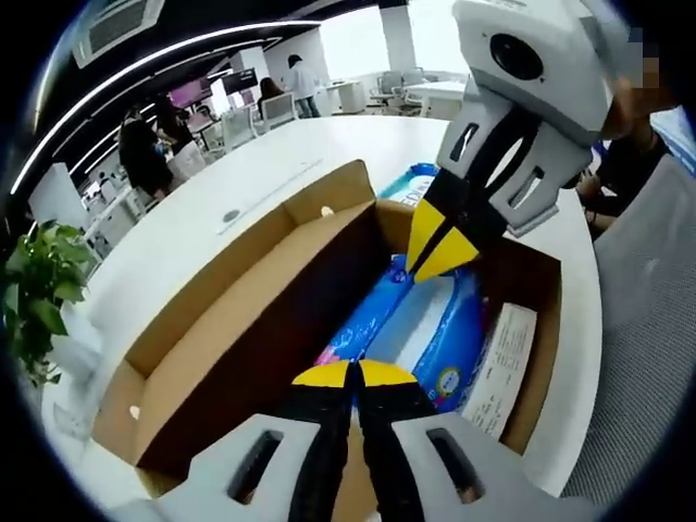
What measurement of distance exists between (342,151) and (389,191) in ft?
0.988

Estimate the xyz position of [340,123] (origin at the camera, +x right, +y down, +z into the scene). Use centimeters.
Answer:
(-5.6, -50.9, 75.7)

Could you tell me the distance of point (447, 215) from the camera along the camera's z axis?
119 millimetres

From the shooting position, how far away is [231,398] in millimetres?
111

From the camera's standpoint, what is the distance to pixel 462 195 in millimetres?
111

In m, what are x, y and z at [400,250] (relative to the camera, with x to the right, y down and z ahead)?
(0.038, -0.007, 0.194)

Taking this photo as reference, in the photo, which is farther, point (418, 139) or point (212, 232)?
point (418, 139)

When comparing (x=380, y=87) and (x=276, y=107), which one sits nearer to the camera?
(x=276, y=107)

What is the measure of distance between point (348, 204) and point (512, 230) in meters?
0.150

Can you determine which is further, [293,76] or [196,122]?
[293,76]

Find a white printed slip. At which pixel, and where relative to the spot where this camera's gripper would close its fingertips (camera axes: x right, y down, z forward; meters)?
(500, 364), offset (0.085, 0.010, -0.023)

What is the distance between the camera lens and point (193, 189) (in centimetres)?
59.9

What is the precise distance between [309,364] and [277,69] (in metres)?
7.063

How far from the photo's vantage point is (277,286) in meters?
0.139

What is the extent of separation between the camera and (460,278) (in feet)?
0.489

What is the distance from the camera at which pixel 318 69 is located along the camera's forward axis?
415.4cm

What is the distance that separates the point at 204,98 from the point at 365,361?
3610 millimetres

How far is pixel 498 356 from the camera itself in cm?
10.6
